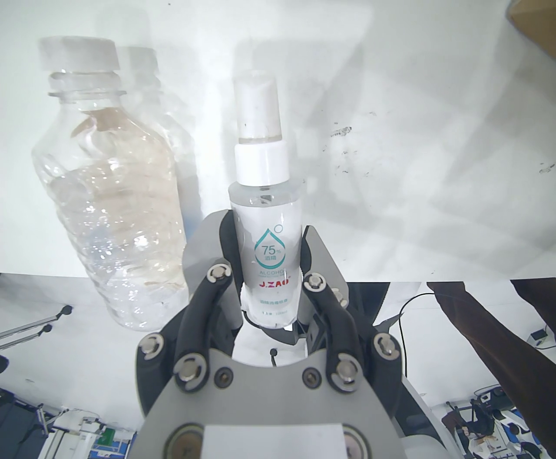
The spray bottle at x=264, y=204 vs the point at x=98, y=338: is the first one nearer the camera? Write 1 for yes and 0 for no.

1

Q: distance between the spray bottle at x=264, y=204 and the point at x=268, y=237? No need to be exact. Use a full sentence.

The segment joining the spray bottle at x=264, y=204 and the point at x=268, y=237 has a length of 2 cm.

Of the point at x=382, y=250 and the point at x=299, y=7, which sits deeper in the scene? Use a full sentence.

Between the point at x=299, y=7 and the point at x=382, y=250, the one that lies farther from the camera is the point at x=382, y=250.

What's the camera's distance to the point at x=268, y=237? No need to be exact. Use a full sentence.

Seen from the camera, the point at x=268, y=237 lies at a depth of 11 cm.

